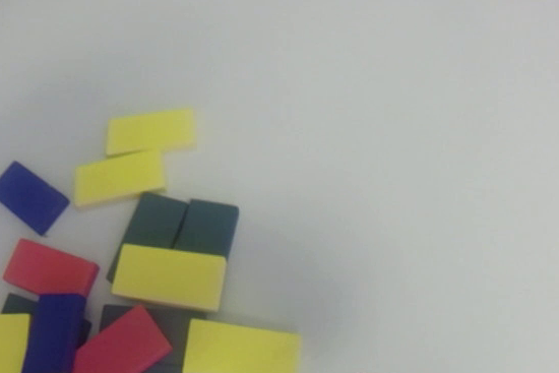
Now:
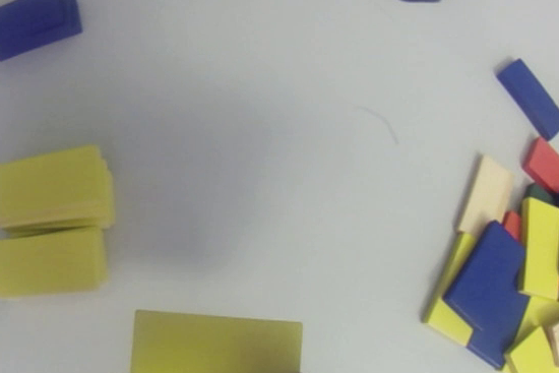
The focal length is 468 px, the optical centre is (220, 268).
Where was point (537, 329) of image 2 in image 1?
out of view
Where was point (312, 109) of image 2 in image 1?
out of view
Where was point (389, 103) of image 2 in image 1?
out of view
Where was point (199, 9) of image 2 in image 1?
out of view
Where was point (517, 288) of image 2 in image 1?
out of view
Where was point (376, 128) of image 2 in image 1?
out of view
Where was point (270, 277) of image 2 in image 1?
out of view
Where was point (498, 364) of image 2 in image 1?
out of view
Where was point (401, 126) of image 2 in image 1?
out of view
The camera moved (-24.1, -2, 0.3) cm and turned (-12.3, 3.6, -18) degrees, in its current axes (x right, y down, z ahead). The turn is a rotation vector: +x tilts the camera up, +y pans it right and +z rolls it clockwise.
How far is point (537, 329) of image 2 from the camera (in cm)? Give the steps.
In image 1: out of view, so can't triangulate
Estimated depth ~ 16.1 cm
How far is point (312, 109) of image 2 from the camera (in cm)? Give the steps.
In image 1: out of view, so can't triangulate
Estimated depth ~ 18.3 cm
